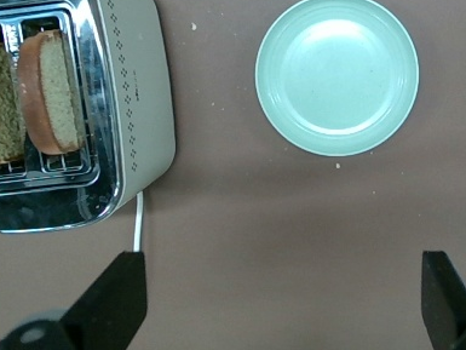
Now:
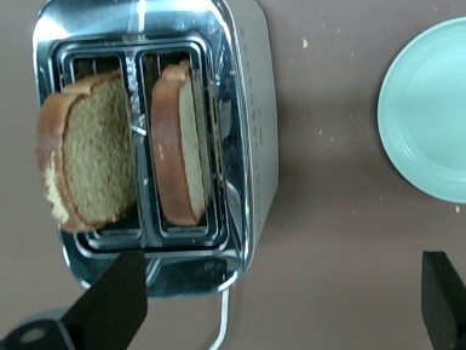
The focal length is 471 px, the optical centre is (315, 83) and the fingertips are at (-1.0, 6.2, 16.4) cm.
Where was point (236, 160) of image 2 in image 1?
[101, 104]
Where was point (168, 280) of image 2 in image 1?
[51, 212]
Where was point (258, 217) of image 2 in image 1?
[133, 160]
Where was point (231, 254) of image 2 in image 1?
[103, 186]
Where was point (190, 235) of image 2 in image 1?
[68, 172]
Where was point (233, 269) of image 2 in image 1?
[105, 201]
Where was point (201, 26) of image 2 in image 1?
out of view
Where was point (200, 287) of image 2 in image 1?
[79, 218]
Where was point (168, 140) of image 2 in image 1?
[30, 78]
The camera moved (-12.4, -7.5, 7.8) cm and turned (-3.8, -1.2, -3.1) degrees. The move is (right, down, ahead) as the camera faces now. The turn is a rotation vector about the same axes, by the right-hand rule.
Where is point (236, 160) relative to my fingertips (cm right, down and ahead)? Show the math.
Match in image 1: (101, 104)
Lens distortion: small
Corrected for the turn = (101, 104) rotated by (3.8, 1.2, 3.1) degrees = (113, 61)
Parallax in x = 113 - 236 = -123 px
Pixels from centre = 113 - 315 = -202 px
Depth = (focal length × move right - pixels from centre × move ahead) / parallax = (471 × (-12.4) - (-202) × 7.8) / (-123) = (-5840.4 - (-1575.6)) / (-123) = -4264.8 / (-123) = 34.7 cm
Right of the camera = (x - centre x) × depth / focal length = (236 - 315) × 34.7 / 471 = -5.8 cm
Down from the camera = (y - centre y) × depth / focal length = (160 - 83) × 34.7 / 471 = 5.7 cm
From the fingertips = (right, down, depth) - fingertips = (-5.8, 5.7, 34.7) - (-1.0, 6.2, 16.4) = (-4.8, -0.5, 18.3) cm
Between the fingers? no
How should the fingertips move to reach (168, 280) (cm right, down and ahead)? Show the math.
Match in image 1: (51, 212)
Lens distortion: small
Corrected for the turn = (51, 212) rotated by (3.8, 1.2, 3.1) degrees = (62, 164)
Parallax in y = 164 - 280 = -116 px
Pixels from centre = 164 - 83 = 81 px
Depth = (focal length × move down - pixels from centre × move ahead) / parallax = (471 × (-7.5) - 81 × 7.8) / (-116) = (-3532.5 - 631.8) / (-116) = -4164.3 / (-116) = 35.9 cm
Right of the camera = (x - centre x) × depth / focal length = (168 - 315) × 35.9 / 471 = -11.2 cm
Down from the camera = (y - centre y) × depth / focal length = (280 - 83) × 35.9 / 471 = 15.0 cm
From the fingertips = (right, down, depth) - fingertips = (-11.2, 15.0, 35.9) - (-1.0, 6.2, 16.4) = (-10.2, 8.8, 19.5) cm
Between the fingers? no
